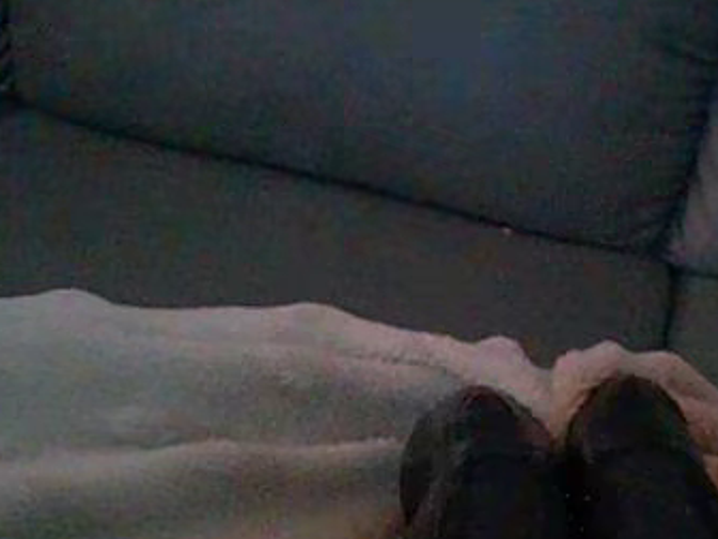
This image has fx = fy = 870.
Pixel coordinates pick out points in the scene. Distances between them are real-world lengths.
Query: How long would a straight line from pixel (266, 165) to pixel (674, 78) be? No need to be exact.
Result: 12 in or so.
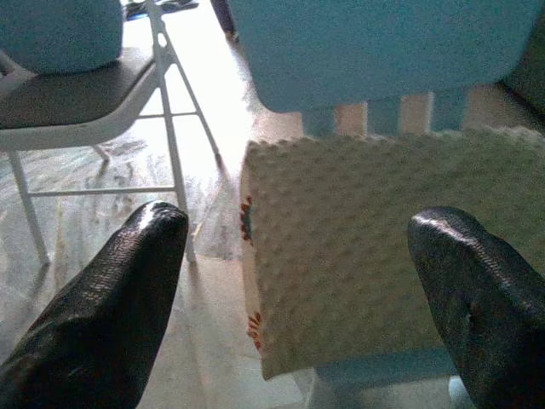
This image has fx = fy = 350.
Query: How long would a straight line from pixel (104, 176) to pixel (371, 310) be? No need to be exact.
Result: 40 in or so.
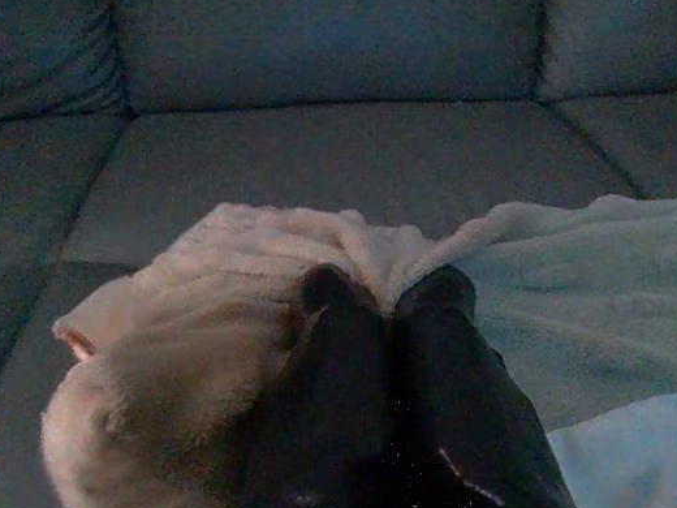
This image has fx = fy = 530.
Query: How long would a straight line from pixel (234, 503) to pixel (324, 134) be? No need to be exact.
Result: 22 in or so.
